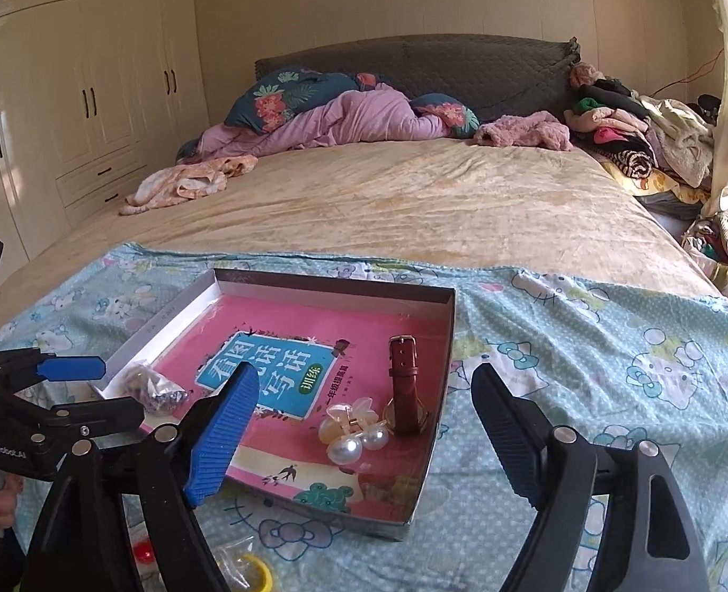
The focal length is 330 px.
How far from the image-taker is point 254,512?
0.173 meters

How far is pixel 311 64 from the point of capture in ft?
5.738

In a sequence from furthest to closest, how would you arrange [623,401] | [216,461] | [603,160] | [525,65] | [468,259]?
[525,65] → [603,160] → [468,259] → [623,401] → [216,461]

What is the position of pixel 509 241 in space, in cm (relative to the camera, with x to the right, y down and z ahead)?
(22.7, -8.3, 46.7)

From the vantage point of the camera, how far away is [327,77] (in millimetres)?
1340

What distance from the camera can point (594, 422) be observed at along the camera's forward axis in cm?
18.2

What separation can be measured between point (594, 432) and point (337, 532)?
18.6 centimetres

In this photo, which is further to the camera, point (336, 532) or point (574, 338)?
point (574, 338)

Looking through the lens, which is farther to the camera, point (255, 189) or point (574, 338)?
point (255, 189)

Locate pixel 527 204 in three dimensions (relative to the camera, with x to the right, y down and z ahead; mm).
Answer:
(338, -186, 590)

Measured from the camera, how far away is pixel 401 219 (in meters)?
0.557

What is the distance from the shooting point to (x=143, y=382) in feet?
0.762

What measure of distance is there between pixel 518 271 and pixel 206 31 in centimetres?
315.1

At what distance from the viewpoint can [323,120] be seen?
1.303 meters

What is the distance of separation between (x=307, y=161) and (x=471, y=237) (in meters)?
0.832

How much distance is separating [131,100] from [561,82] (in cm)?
287.0

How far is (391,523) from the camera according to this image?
13.3 centimetres

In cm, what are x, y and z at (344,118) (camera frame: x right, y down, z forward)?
(-8.9, -78.7, 129.4)

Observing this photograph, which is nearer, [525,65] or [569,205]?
[569,205]

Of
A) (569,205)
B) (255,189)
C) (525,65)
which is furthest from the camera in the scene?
(525,65)

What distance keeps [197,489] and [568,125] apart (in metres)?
1.964

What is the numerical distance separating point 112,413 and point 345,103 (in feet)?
4.830

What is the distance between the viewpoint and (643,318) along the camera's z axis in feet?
0.902
